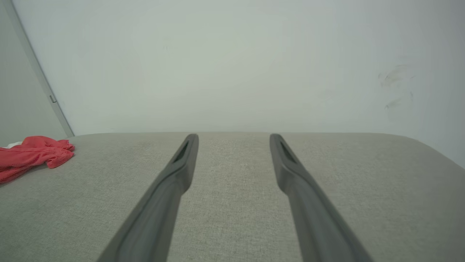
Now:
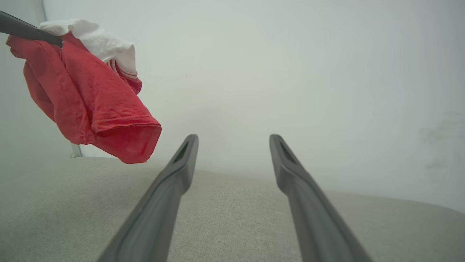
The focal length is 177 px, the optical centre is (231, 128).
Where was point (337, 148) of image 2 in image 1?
[309, 99]
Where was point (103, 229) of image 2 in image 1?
[116, 177]
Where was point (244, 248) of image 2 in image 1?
[232, 171]
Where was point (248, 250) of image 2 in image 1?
[235, 172]
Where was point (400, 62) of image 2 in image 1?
[359, 13]
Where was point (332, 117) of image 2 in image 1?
[303, 71]
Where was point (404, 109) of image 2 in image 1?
[364, 57]
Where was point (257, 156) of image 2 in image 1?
[241, 115]
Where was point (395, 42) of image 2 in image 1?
out of view
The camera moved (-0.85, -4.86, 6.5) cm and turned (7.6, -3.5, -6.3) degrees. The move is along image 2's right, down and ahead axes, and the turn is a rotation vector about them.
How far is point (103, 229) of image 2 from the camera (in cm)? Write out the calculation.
Same point in image 1: (116, 177)
Lens distortion: too large to triangulate
Estimated depth ≈ 27.9 cm
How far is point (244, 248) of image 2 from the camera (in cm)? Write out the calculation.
Same point in image 1: (232, 171)
Lens distortion: small
Without the rotation = (232, 171) rotated by (-7.6, 3.5, 6.3) degrees = (237, 197)
Disparity in y = 197 − 248 = -51 px
Pixels from centre = 197 − 128 = 69 px
Depth = (focal length × move down − pixels from centre × move ahead) ÷ disparity = (177 × (-4.86) − 69 × 6.5) ÷ (-51) = (-860.22 − 448.5) ÷ (-51) = -1308.72 ÷ (-51) = 25.7 cm
